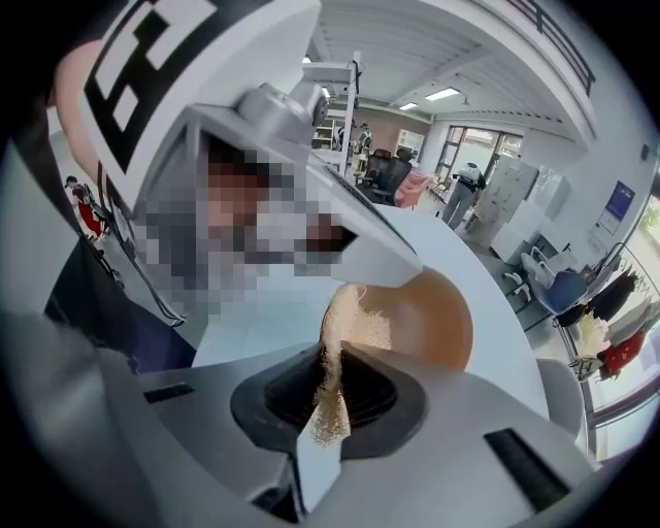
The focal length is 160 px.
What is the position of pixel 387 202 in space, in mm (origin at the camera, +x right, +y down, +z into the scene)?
(724, -847, 1962)

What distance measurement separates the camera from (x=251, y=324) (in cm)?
22.6

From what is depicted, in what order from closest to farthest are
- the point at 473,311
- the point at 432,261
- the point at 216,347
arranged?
the point at 216,347 → the point at 473,311 → the point at 432,261

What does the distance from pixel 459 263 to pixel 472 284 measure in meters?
0.075

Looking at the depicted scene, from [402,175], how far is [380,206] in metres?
1.643

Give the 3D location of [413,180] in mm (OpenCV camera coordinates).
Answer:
(1501, -1597, 2550)

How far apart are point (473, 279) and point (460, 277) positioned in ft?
0.168

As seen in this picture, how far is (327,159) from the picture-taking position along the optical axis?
1311 millimetres

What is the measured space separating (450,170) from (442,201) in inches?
51.65

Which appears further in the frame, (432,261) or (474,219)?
(474,219)

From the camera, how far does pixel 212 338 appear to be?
0.194 metres

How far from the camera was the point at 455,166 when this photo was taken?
12.234 feet

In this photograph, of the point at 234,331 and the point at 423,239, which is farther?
the point at 423,239

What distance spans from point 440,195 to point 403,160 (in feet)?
11.779

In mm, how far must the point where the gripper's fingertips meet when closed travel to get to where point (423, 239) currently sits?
450

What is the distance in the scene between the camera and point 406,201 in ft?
8.320

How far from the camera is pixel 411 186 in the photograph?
2.540 m

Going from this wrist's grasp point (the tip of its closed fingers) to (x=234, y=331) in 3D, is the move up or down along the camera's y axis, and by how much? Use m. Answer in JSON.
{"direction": "down", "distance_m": 0.052}

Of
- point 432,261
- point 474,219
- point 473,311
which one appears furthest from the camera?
point 474,219

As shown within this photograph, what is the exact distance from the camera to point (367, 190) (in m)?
2.194

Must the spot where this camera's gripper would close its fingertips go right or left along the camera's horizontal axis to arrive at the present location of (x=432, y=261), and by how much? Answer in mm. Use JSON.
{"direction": "right", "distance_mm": 264}

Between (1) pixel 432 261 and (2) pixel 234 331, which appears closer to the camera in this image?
(2) pixel 234 331

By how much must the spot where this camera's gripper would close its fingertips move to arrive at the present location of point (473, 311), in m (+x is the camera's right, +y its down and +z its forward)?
(0.309, 0.048, 0.154)

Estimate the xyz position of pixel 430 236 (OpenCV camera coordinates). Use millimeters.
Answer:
(314, -92, 453)

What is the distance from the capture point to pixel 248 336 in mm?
210

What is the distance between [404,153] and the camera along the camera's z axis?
1.707 meters

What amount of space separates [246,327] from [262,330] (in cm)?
2.7
